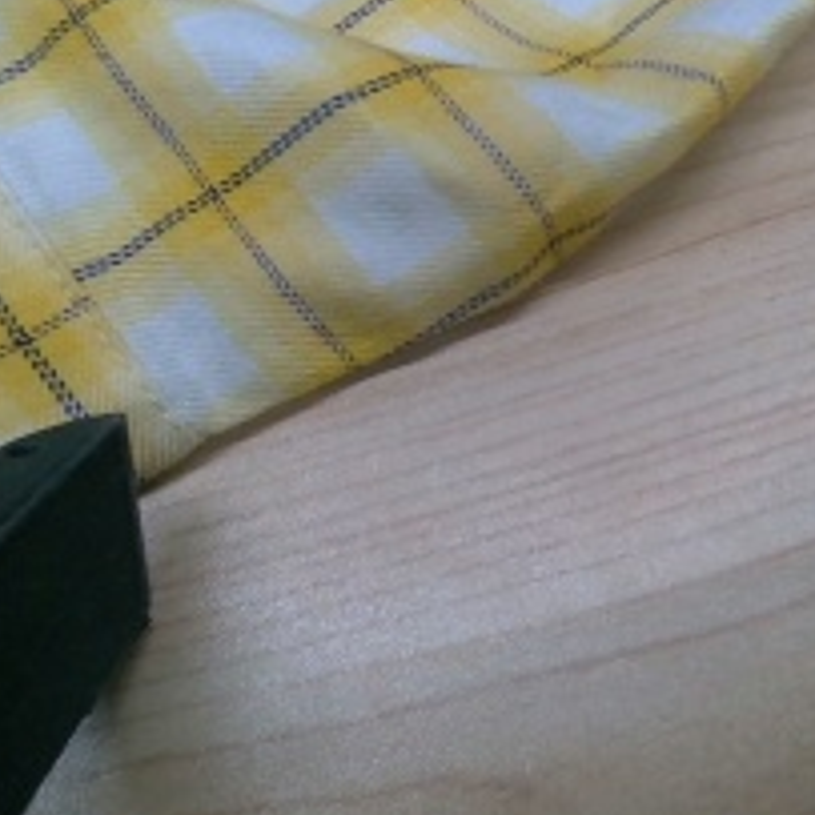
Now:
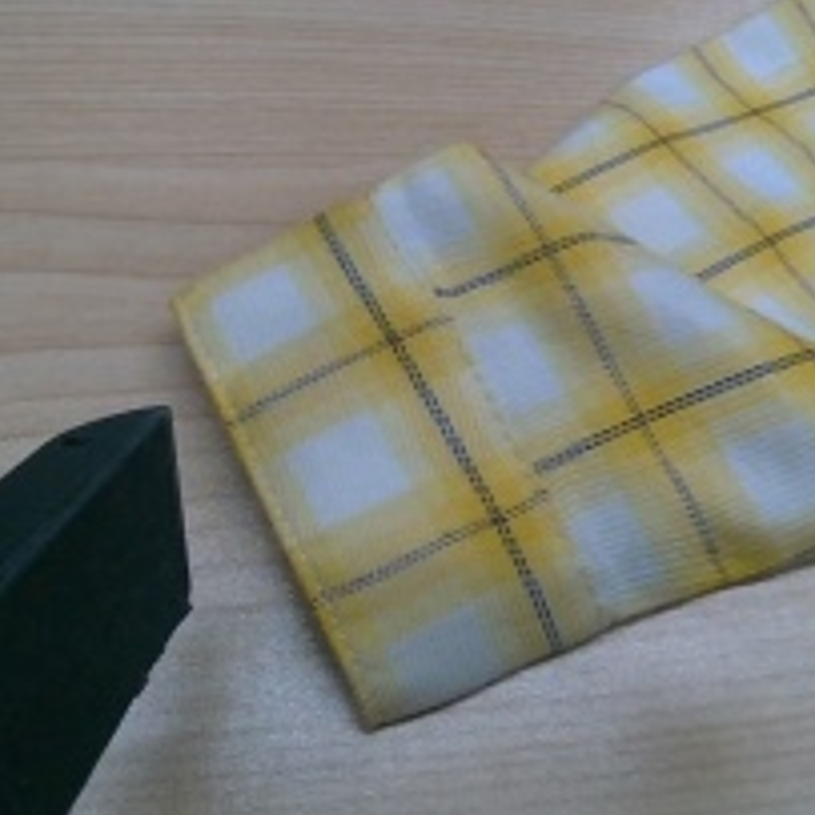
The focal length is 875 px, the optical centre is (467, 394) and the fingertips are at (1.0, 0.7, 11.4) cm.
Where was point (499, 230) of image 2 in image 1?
[20, 7]
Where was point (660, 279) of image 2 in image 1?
[213, 20]
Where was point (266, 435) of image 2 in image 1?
out of view
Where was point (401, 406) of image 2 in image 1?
out of view
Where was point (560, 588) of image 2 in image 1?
[115, 407]
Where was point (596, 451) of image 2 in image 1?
[157, 242]
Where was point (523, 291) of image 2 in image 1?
[57, 72]
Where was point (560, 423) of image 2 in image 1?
[114, 219]
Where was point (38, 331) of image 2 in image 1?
out of view
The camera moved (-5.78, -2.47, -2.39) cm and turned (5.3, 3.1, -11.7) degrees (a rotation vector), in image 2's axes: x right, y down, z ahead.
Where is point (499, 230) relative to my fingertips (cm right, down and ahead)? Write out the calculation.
In image 1: (20, 7)
Lens distortion: small
Corrected for the turn = (20, 7) rotated by (-5.3, -3.1, 11.7) degrees = (58, 6)
Parallax in x = 58 - 499 = -441 px
Pixels from centre = 58 - 467 = -409 px
Depth = (focal length · move right - pixels from centre · move ahead) / parallax = (875 · (-5.78) - (-409) · (-2.39)) / (-441) = (-5057.5 - 977.51) / (-441) = -6035.01 / (-441) = 13.7 cm
Right of the camera = (x - centre x) · depth / focal length = (499 - 467) · 13.7 / 875 = 0.5 cm
Down from the camera = (y - centre y) · depth / focal length = (230 - 394) · 13.7 / 875 = -2.6 cm
Offset = (right, down, depth) - fingertips = (0.5, -2.6, 13.7) - (1.0, 0.7, 11.4) = (-0.5, -3.3, 2.3) cm
Would the fingertips close on that exact spot? no
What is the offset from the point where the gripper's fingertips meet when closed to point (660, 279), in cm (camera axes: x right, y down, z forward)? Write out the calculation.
In image 1: (213, 20)
Lens distortion: small
Corrected for the turn = (213, 20) rotated by (-5.3, -3.1, 11.7) degrees = (243, 60)
Parallax in x = 243 - 660 = -417 px
Pixels from centre = 243 - 467 = -224 px
Depth = (focal length · move right - pixels from centre · move ahead) / parallax = (875 · (-5.78) - (-224) · (-2.39)) / (-417) = (-5057.5 - 535.36) / (-417) = -5592.86 / (-417) = 13.4 cm
Right of the camera = (x - centre x) · depth / focal length = (660 - 467) · 13.4 / 875 = 3.0 cm
Down from the camera = (y - centre y) · depth / focal length = (279 - 394) · 13.4 / 875 = -1.8 cm
Offset = (right, down, depth) - fingertips = (3.0, -1.8, 13.4) - (1.0, 0.7, 11.4) = (2.0, -2.5, 2.0) cm
Would the fingertips close on that exact spot? no
